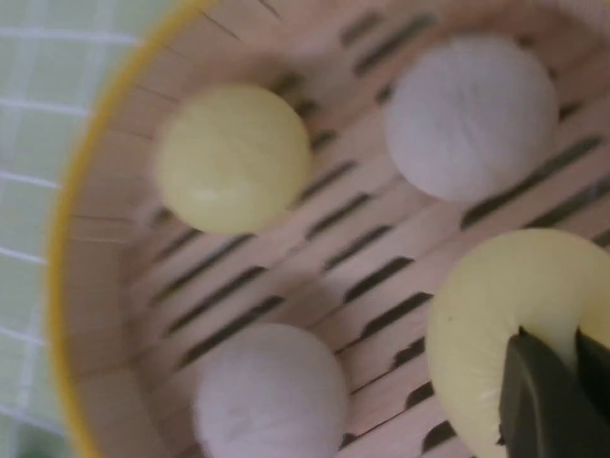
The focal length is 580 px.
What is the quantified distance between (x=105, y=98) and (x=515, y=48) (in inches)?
5.89

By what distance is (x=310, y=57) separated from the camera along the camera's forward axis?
9.07 inches

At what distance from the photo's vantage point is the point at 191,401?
240mm

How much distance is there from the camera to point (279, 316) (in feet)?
0.749

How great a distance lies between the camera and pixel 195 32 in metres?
0.213

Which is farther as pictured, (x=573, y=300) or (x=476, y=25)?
(x=476, y=25)

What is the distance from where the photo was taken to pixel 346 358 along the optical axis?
21.4 centimetres

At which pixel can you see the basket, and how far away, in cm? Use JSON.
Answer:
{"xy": [68, 210], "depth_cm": 23.0}

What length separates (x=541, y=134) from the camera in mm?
192

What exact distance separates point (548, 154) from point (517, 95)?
2.3cm

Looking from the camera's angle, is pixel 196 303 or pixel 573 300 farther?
pixel 196 303

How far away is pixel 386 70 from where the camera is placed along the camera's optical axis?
21.9 centimetres

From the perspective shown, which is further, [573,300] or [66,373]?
[66,373]

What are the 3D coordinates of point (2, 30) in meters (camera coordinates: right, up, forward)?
(-0.180, 0.118, 0.352)

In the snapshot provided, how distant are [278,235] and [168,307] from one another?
0.060 metres

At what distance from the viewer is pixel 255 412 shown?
0.609ft

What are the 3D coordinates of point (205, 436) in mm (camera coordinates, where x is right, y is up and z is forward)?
(-35, -72, 201)
